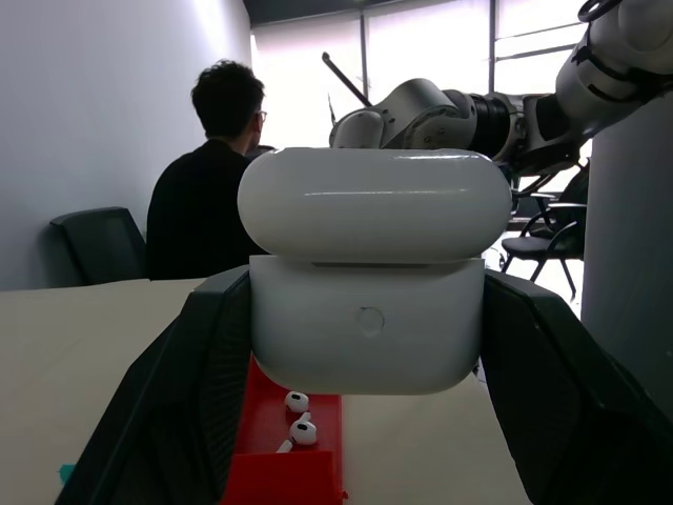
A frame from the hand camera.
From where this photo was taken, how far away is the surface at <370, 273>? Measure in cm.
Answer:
8.6
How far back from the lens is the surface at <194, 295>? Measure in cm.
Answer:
8.0
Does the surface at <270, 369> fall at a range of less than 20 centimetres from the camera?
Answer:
yes
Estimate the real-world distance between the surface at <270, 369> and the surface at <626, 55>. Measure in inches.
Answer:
13.2
